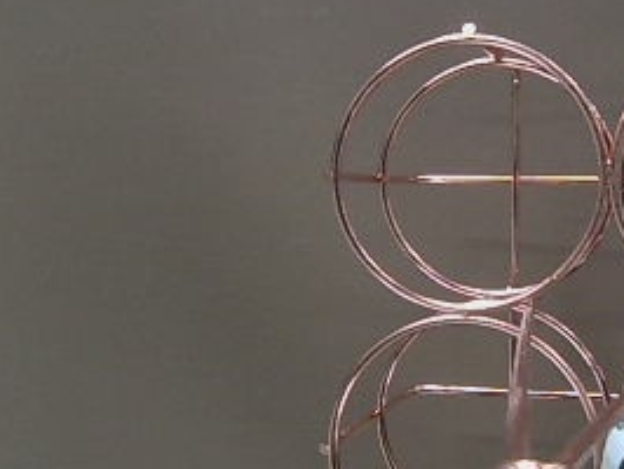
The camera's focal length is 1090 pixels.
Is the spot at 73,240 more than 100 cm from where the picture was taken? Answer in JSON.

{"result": false}

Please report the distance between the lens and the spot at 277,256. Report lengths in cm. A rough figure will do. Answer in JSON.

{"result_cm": 50}

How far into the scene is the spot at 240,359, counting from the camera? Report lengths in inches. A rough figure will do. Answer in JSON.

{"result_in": 20}

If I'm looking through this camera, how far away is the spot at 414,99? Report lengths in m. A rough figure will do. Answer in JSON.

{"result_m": 0.48}

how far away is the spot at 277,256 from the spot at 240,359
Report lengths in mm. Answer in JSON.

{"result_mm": 50}

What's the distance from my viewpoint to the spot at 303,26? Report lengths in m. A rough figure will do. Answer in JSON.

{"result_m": 0.50}

